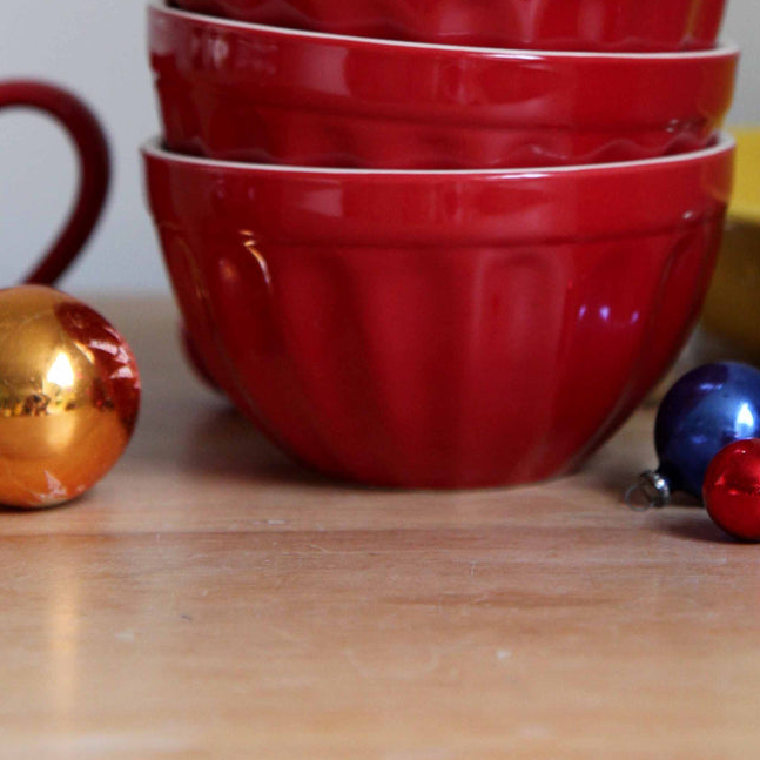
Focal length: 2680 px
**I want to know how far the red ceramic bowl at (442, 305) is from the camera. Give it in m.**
Maybe 0.654 meters.

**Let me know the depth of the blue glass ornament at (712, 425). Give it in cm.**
Roughly 66.1 centimeters from the viewpoint.

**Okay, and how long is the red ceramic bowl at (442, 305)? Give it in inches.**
Best guess, 5.1 inches.

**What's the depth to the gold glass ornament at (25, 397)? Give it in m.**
Somewhere near 0.649 meters.

